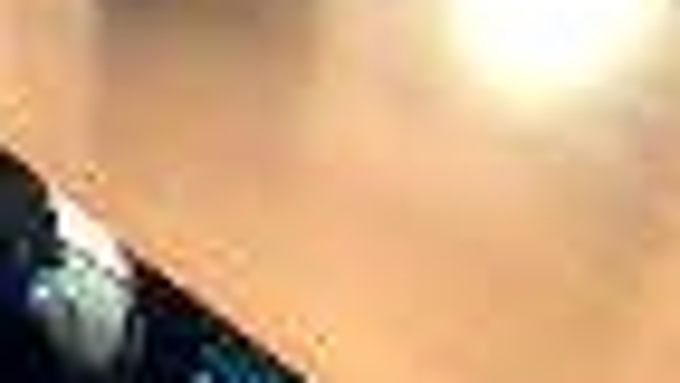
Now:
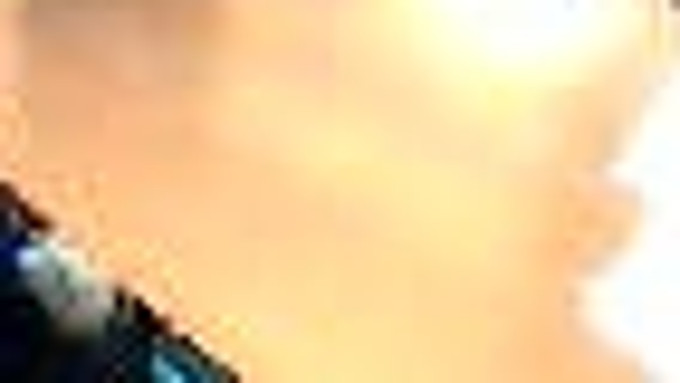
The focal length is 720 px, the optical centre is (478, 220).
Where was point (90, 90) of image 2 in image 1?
[170, 107]
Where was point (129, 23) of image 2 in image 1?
[214, 49]
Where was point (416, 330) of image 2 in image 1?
[479, 317]
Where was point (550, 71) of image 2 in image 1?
[607, 90]
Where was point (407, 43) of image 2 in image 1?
[484, 67]
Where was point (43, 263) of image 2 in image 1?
[50, 299]
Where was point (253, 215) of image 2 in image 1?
[329, 220]
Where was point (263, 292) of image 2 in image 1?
[332, 290]
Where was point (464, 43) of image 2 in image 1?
[535, 67]
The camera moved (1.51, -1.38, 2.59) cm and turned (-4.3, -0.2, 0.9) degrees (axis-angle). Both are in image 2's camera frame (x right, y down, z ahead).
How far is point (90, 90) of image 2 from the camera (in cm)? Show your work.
Match in image 1: (170, 107)
Lens distortion: too large to triangulate
Estimated depth ≈ 21.0 cm
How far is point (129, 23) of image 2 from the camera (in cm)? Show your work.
Match in image 1: (214, 49)
Lens distortion: too large to triangulate
Estimated depth ≈ 18.6 cm
